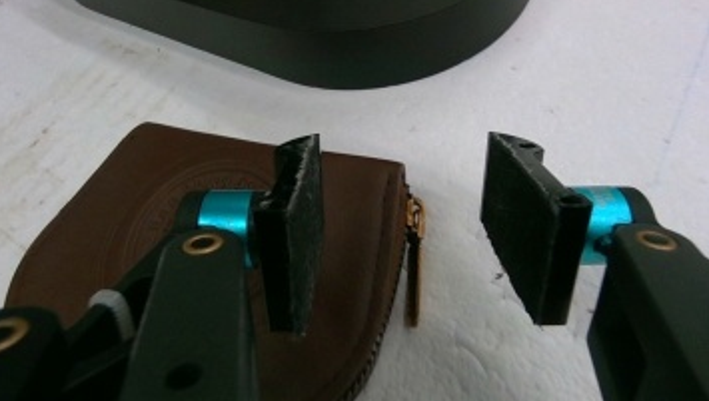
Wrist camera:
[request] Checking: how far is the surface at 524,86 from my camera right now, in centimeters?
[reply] 16.1 cm
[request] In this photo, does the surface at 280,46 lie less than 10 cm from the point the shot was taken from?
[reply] No
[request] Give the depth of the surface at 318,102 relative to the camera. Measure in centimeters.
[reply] 17.7 cm
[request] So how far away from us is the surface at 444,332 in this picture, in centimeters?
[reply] 12.3 cm
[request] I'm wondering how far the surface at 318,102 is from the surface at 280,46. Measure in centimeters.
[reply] 2.6 cm
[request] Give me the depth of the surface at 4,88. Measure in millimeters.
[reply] 224 mm
